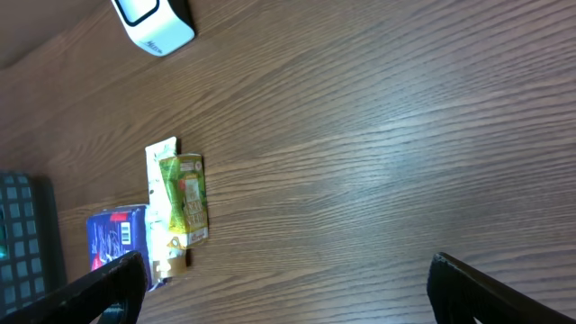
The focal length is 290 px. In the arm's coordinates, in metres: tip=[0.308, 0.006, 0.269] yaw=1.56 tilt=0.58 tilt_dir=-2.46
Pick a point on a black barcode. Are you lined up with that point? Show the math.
Black barcode: pixel (124, 225)
Spot straight below the gripper: (375, 192)
Error right in the picture ~ -0.367 m
Error up in the picture ~ -0.065 m
Picture right, in the arm's axes = (cos(yaw), sin(yaw)) = (cos(1.56), sin(1.56)) = (0.011, 1.000)
Picture up, in the arm's axes = (-sin(yaw), cos(yaw)) = (-1.000, 0.011)
Move = error right * picture right + error up * picture up = -0.367 * (0.011, 1.000) + (-0.065) * (-1.000, 0.011) = (0.061, -0.368) m
New position = tip + move = (0.308, 0.006) + (0.061, -0.368) = (0.369, -0.362) m
Length of the move = sqrt(0.061**2 + (-0.368)**2) = 0.373 m
Lined up (within 0.02 m)? 0.373 >= 0.02, so no
